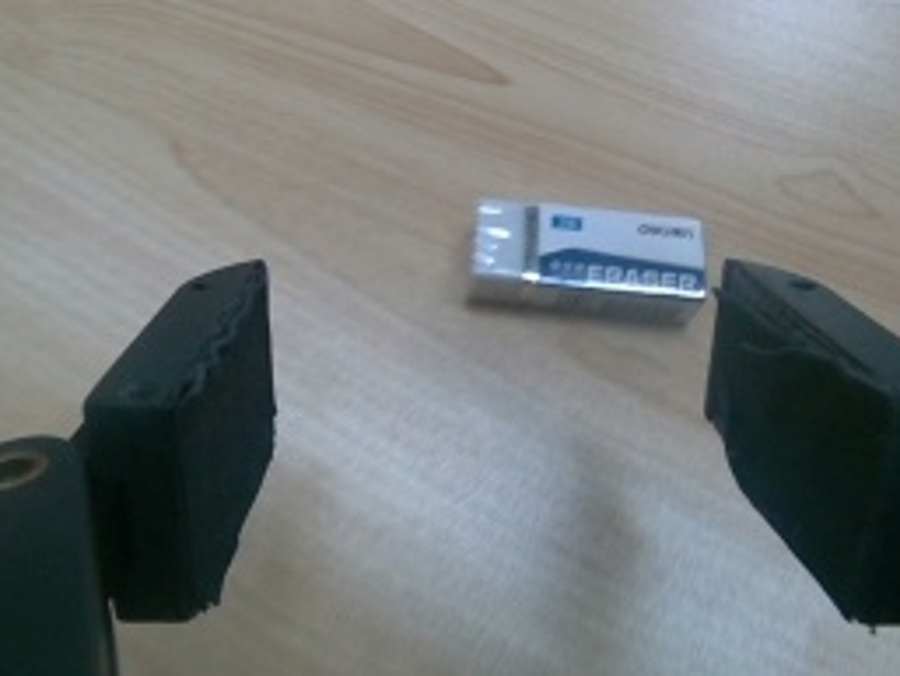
Whats the length of the eraser at pixel x=583, y=260 1.7 inches
How much distance separates the camera from the eraser at pixel x=583, y=260? 5.6 inches
Determine whether the eraser at pixel x=583, y=260 is narrower than 1.4 inches. yep
